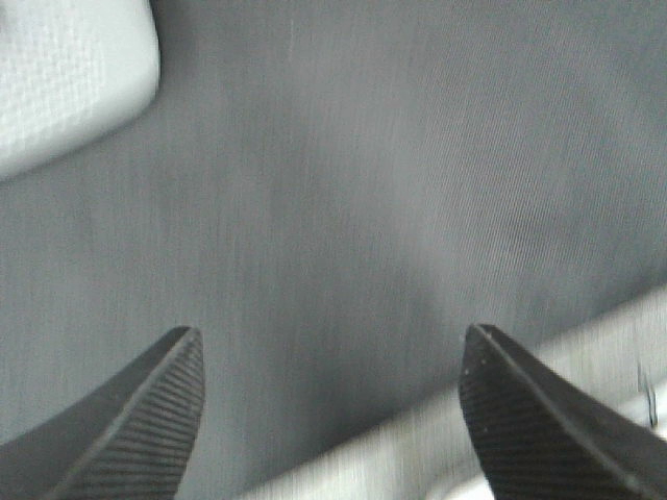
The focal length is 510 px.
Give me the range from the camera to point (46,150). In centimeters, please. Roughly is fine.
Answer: Roughly 36 centimeters
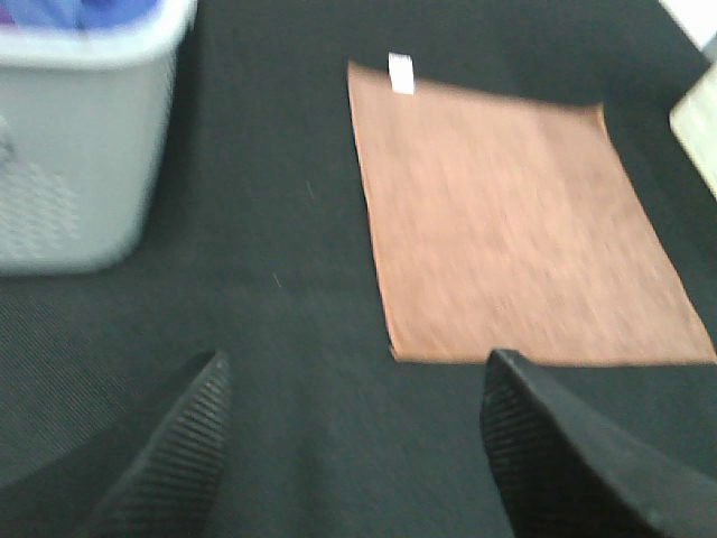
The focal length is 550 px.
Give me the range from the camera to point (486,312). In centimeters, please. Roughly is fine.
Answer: Roughly 46 centimeters
